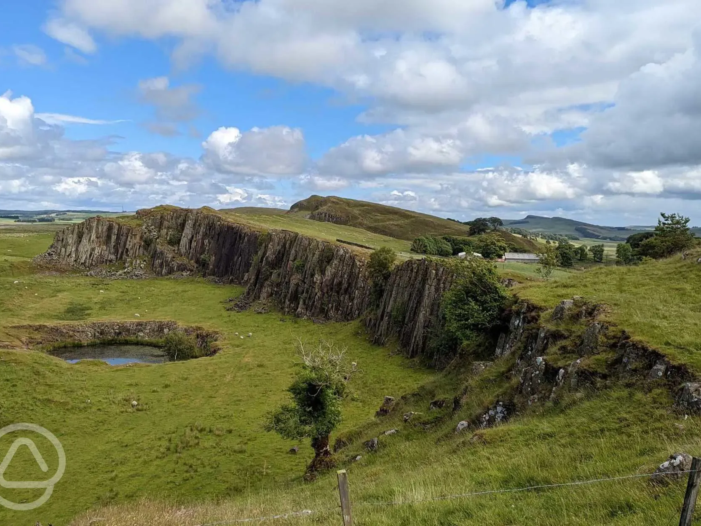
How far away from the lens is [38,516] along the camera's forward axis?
2428 cm

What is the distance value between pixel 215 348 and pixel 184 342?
17.4 ft

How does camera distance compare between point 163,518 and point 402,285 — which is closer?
point 163,518

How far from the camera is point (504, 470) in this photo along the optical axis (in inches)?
516

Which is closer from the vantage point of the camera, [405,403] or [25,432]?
[405,403]

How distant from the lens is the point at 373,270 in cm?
6438

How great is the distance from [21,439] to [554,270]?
214 ft

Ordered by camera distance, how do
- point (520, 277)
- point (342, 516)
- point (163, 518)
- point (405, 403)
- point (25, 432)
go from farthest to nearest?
point (520, 277)
point (25, 432)
point (405, 403)
point (163, 518)
point (342, 516)

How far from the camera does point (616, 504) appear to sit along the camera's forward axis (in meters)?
9.26

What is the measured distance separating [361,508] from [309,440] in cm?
2280

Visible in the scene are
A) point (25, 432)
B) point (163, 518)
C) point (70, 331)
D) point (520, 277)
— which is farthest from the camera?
point (70, 331)

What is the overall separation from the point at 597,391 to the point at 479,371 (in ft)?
31.6

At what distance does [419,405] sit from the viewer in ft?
90.6

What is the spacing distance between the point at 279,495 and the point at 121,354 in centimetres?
5460

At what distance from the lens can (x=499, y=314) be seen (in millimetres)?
32605

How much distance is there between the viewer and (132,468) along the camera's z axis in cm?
2966

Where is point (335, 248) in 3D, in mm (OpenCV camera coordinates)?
(-2761, -2534, 74499)

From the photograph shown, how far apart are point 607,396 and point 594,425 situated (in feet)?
7.02

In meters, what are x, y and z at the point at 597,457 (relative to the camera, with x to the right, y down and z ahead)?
(7.22, 5.70, 12.22)

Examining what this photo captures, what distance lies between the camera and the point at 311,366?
85.3ft

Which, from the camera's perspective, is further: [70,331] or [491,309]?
[70,331]

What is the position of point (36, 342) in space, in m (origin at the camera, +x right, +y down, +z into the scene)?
(-48.05, 12.15, 63.84)

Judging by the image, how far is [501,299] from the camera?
108 feet
